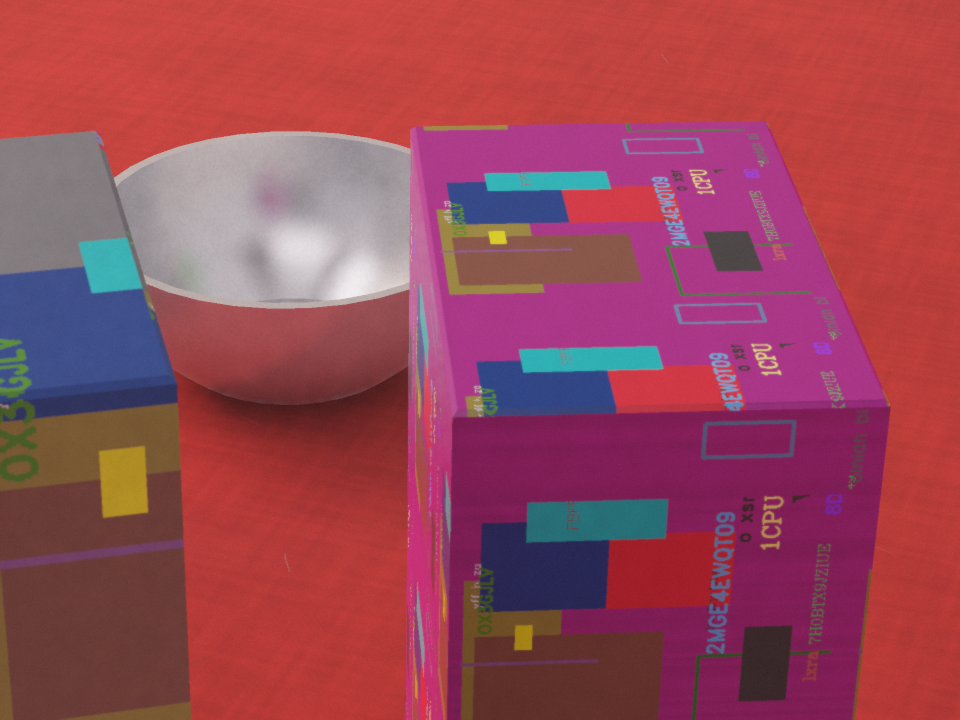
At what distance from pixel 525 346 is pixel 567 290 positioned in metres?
0.019

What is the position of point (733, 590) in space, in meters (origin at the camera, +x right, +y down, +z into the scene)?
(0.038, 0.034, 0.386)

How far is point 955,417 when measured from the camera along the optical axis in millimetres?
695

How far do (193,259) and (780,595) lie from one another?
36.9 centimetres

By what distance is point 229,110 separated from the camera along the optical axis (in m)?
0.859

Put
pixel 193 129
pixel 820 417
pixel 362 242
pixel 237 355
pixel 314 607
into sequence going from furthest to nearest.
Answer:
pixel 193 129 > pixel 362 242 > pixel 237 355 > pixel 314 607 > pixel 820 417

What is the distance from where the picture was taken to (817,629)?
39.1 centimetres

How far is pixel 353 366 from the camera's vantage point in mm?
665

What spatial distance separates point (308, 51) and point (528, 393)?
548 mm

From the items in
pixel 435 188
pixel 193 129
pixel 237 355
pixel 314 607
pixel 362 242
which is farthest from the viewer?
pixel 193 129

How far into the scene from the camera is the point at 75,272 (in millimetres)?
312

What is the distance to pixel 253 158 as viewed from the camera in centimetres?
73.5

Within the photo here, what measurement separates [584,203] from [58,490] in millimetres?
153

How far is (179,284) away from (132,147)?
12.3 centimetres

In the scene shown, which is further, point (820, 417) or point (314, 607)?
point (314, 607)

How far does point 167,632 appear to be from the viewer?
307 mm

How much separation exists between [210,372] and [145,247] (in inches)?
2.52

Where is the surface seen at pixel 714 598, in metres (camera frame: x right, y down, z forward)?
(0.035, 0.036, 0.387)

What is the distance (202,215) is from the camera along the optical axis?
0.732m

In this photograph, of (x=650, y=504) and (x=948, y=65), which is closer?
(x=650, y=504)

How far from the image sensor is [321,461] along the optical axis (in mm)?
669

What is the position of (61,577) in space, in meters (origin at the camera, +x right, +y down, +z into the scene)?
(-0.048, 0.025, 0.300)
